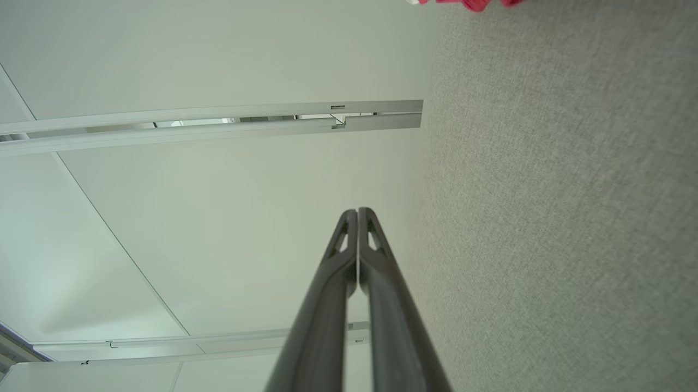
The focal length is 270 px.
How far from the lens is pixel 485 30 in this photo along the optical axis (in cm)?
21.1

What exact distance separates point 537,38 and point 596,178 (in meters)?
0.092

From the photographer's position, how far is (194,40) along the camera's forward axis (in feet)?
1.918

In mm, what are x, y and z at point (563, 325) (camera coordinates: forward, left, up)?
(153, -127, -78)

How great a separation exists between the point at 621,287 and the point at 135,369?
166.2 cm

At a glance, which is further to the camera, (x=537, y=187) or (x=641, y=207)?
(x=537, y=187)

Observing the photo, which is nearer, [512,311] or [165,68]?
[512,311]

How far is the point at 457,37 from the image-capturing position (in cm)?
26.0

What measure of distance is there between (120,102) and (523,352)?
35.12 inches

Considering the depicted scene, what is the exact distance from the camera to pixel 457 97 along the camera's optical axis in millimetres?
264

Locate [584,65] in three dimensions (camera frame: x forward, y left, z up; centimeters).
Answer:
(13.0, -11.9, 6.5)

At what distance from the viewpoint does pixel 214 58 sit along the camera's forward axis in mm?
609

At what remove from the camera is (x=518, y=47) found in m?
0.175

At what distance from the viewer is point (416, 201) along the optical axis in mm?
416

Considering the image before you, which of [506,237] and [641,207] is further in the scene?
[506,237]

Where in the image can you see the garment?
(475, 4)

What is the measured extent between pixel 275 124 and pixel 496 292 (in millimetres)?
625

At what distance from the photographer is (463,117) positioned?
0.829 feet
